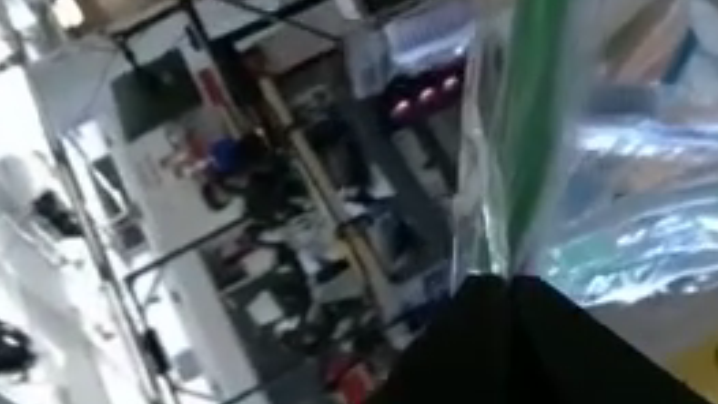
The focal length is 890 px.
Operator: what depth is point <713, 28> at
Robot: 0.30 m or so.
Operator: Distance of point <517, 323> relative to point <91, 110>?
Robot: They're about 4.16 m apart.
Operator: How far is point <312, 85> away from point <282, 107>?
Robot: Estimated: 0.17 m.
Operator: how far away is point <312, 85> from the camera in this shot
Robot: Roughly 3.99 m.
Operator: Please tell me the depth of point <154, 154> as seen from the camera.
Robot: Around 3.99 m.
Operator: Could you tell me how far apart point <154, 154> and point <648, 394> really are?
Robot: It comes to 4.03 m.
